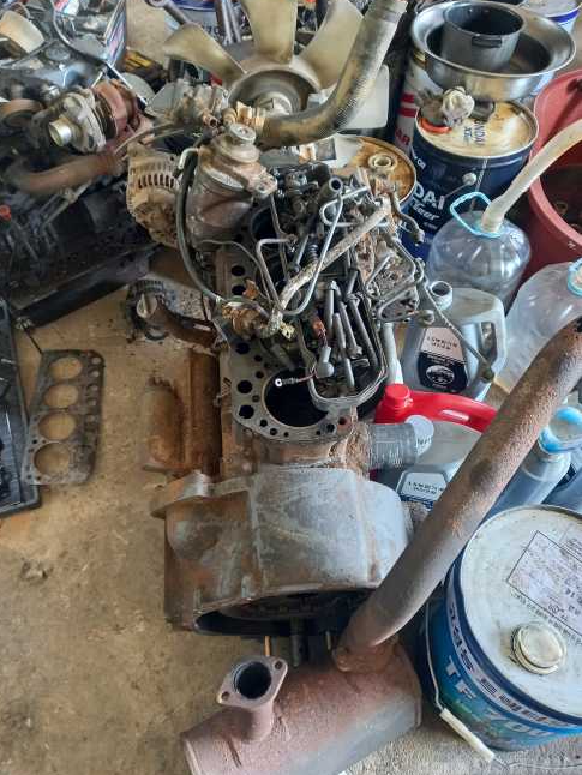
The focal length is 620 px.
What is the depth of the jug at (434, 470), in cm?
121.9
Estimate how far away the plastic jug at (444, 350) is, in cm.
141.6
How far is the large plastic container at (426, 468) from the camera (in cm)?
121.9
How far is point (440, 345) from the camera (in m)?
1.356
